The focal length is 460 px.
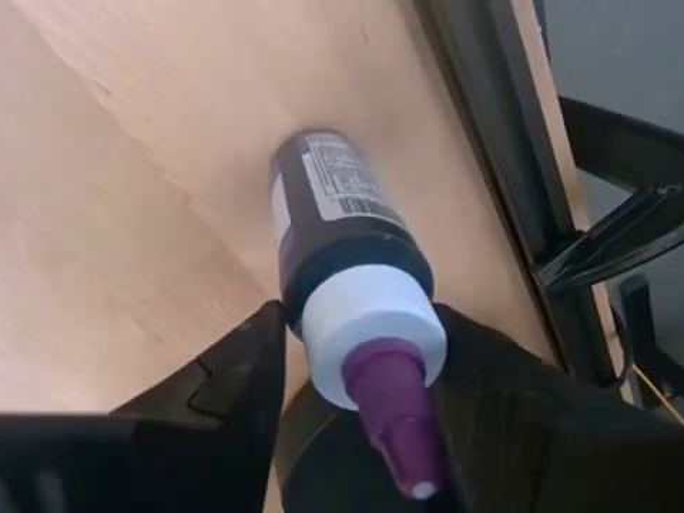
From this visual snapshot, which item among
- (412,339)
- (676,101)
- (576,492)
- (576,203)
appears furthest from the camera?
(676,101)

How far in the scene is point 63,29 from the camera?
4.89 inches

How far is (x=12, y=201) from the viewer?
14.3cm

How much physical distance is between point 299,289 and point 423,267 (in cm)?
2.6

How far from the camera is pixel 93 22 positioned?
125 millimetres

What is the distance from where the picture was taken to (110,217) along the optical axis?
0.154 meters

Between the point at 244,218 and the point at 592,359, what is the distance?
0.174 meters

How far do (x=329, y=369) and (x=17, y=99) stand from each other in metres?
0.124

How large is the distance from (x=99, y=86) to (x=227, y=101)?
38mm

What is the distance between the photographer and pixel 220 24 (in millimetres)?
134

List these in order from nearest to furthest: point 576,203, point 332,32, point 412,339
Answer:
point 412,339
point 332,32
point 576,203

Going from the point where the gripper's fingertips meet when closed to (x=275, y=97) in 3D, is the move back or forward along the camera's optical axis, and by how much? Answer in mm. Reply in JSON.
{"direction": "forward", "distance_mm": 39}

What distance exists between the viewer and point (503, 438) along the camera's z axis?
0.074 m

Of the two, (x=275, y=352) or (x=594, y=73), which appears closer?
(x=275, y=352)

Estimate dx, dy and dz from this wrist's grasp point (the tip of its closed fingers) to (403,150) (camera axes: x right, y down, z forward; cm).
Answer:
(1.9, -5.7, 6.0)

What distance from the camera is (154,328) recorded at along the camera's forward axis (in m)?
0.181

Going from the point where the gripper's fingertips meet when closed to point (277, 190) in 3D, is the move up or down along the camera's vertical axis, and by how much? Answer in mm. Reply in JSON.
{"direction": "up", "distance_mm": 38}

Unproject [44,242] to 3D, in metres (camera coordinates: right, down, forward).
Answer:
(-0.103, -0.005, 0.153)

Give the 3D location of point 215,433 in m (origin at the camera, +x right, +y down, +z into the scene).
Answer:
(-0.015, 0.022, 0.055)

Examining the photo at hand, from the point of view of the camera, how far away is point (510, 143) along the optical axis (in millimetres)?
160

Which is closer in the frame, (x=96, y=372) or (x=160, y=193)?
(x=160, y=193)

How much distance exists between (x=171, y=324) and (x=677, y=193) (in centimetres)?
19.7

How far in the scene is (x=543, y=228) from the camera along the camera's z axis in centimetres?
17.8

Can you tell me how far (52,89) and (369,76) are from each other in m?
0.098

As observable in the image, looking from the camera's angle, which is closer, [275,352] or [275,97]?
[275,352]

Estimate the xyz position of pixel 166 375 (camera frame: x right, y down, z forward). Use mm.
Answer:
(-76, 51, 195)

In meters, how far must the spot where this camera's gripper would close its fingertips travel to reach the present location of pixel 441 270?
0.102
